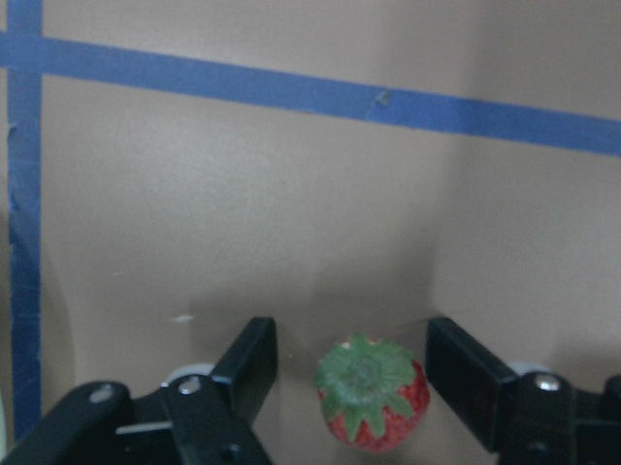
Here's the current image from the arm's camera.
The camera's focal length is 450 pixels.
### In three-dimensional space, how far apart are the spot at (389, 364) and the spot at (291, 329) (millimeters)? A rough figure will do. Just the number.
34

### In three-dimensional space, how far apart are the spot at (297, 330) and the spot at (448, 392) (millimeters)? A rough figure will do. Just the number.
49

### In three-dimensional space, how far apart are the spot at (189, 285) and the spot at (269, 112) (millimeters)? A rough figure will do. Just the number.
57

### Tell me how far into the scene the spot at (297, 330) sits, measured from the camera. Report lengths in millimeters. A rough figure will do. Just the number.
142

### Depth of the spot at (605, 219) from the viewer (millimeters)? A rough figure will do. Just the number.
132

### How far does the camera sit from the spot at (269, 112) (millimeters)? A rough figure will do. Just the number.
126

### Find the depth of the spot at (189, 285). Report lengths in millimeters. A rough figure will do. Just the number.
139

